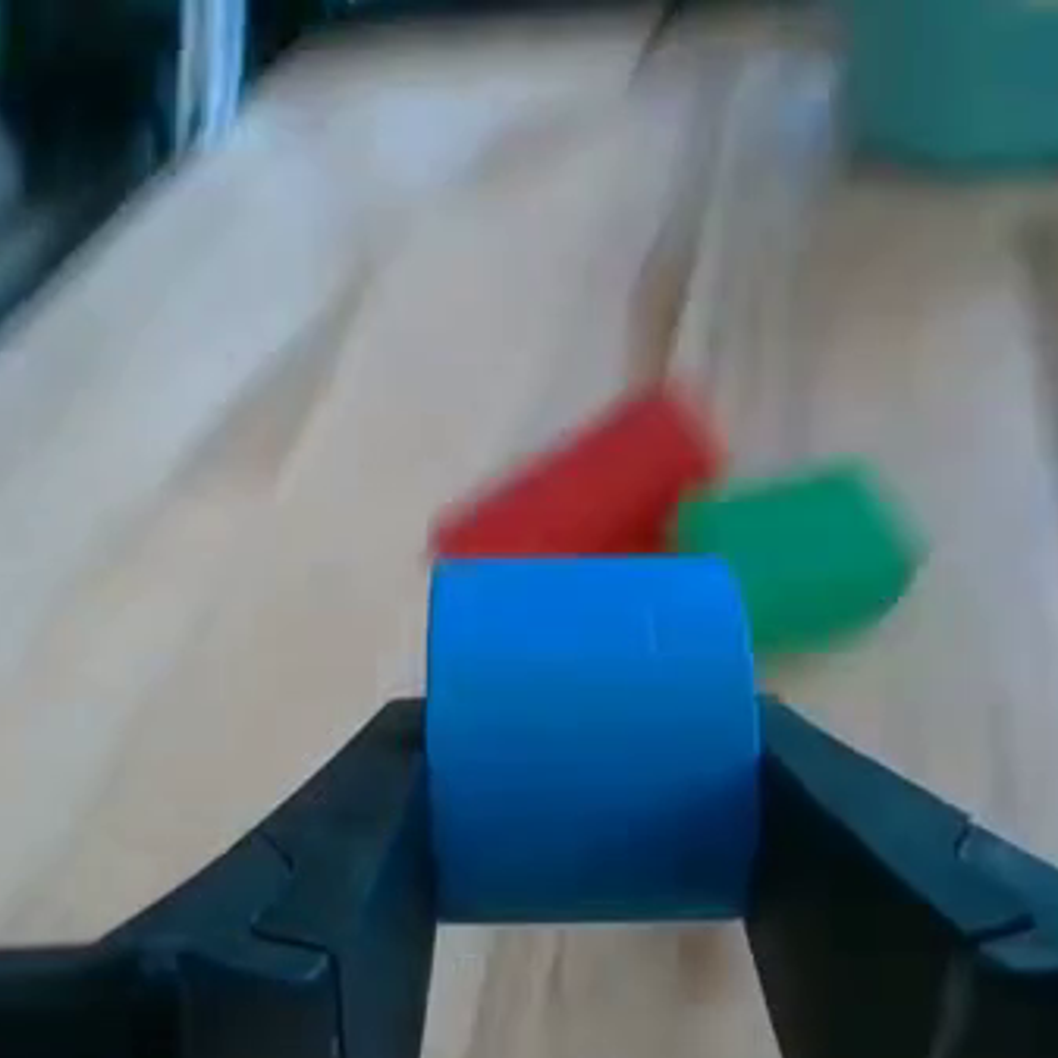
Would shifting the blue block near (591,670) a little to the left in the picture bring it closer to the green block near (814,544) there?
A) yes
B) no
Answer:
B
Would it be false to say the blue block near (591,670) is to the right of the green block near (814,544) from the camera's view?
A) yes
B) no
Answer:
A
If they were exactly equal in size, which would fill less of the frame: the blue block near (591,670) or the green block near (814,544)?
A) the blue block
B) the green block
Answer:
B
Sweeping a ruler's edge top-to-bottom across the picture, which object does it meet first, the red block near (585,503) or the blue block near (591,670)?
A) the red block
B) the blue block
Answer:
A
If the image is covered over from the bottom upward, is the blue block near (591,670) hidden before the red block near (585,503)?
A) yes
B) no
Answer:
A
